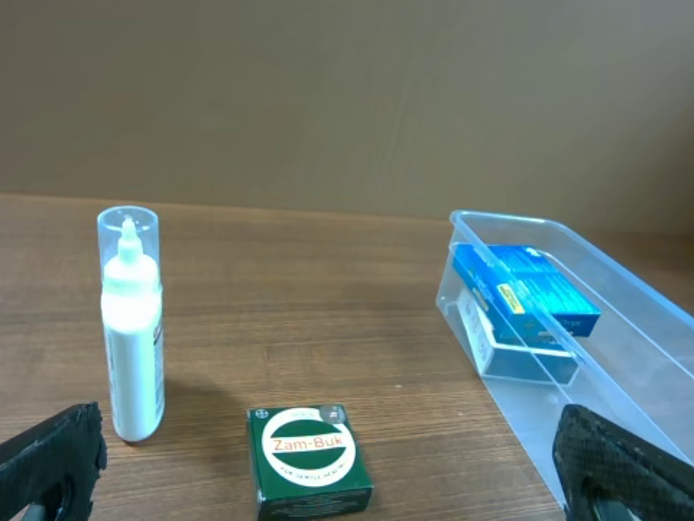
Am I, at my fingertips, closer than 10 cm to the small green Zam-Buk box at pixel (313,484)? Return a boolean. false
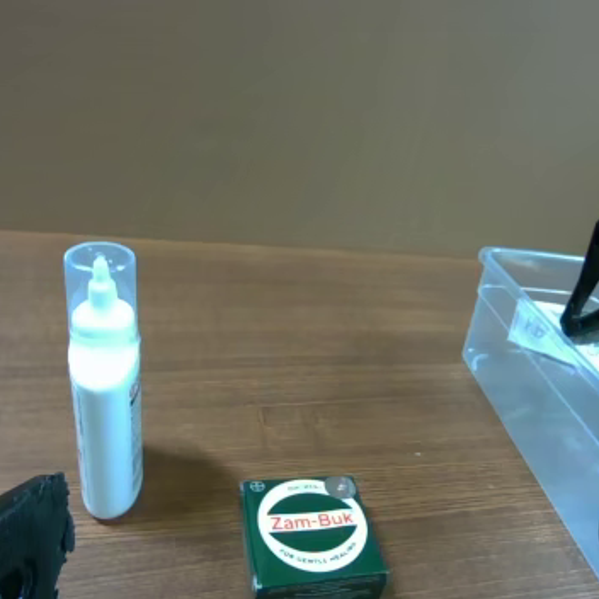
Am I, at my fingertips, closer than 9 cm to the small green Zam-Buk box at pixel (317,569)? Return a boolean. false
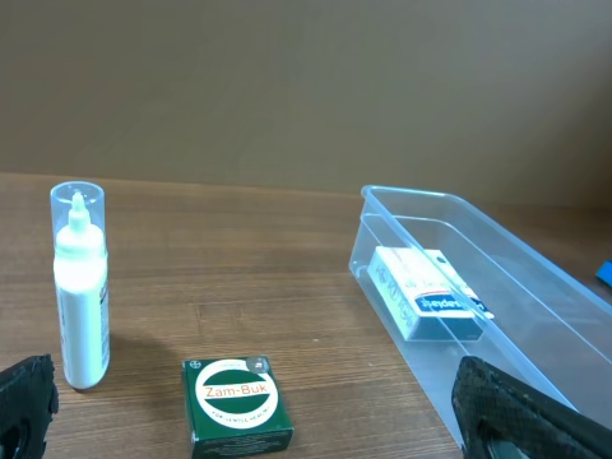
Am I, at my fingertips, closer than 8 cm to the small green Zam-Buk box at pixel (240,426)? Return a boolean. false
